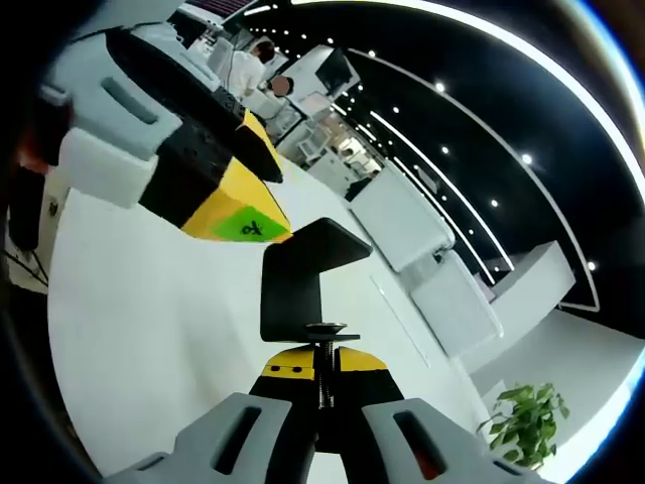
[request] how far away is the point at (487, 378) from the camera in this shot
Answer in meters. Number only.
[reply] 2.26
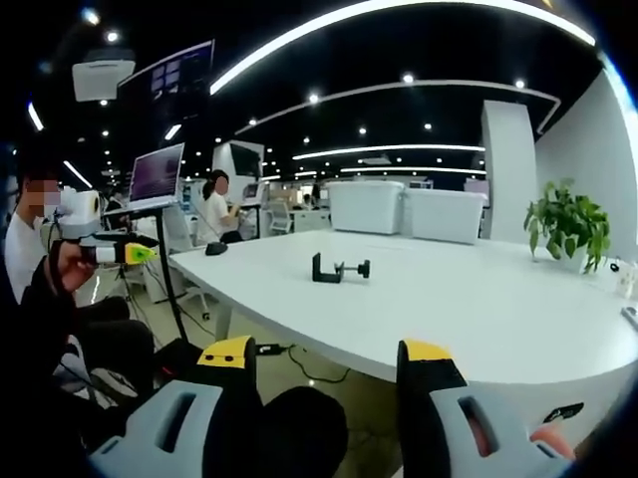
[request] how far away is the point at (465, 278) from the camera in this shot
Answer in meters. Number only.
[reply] 0.41
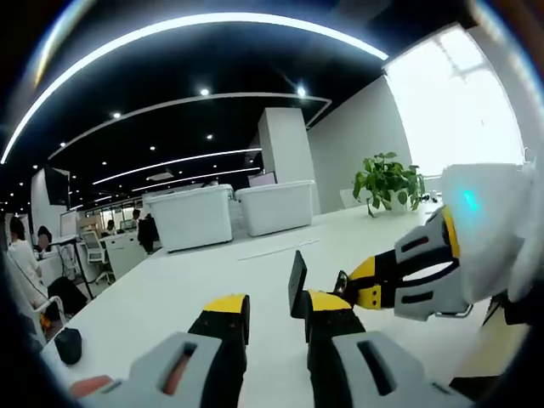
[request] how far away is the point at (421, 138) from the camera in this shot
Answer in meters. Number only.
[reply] 1.69
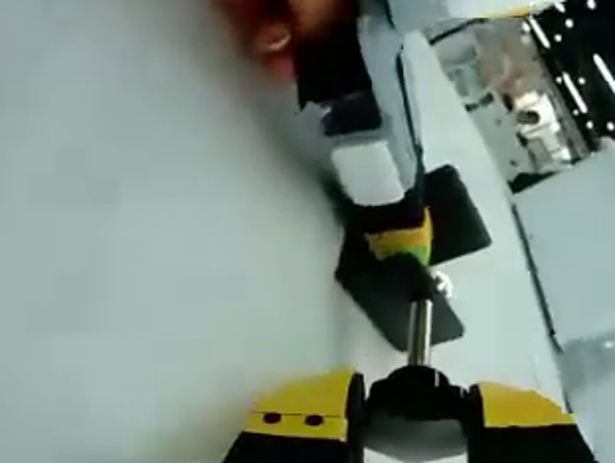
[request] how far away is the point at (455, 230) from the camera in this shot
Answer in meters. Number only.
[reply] 0.19
